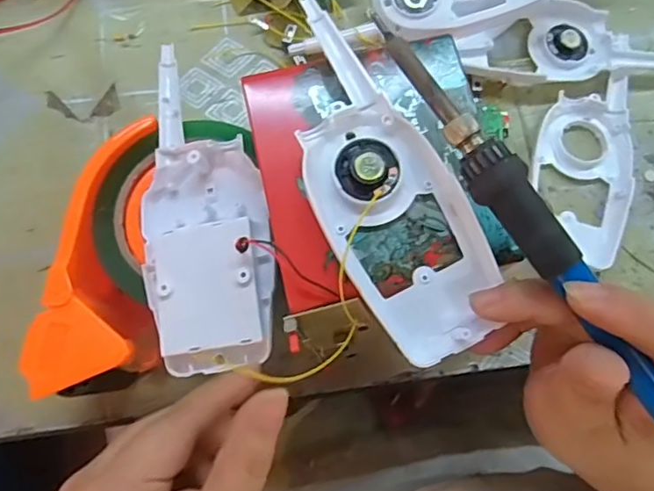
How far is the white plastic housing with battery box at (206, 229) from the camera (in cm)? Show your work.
Edges: (168, 45), (183, 378)
Real size ≈ 16.2 cm
Size in the image = √((183 - 168)² + (378 - 45)²) = 333 px
Focal length ≈ 560 px
Depth = focal length · real size / size in the image = 560 · 16.2 / 333 = 27.2 cm
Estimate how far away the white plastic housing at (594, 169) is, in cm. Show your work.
Edges: (591, 94), (599, 271)
Real size ≈ 11.0 cm
Size in the image = √((599 - 591)² + (271 - 94)²) = 177 px
Depth = focal length · real size / size in the image = 560 · 11.0 / 177 = 34.8 cm
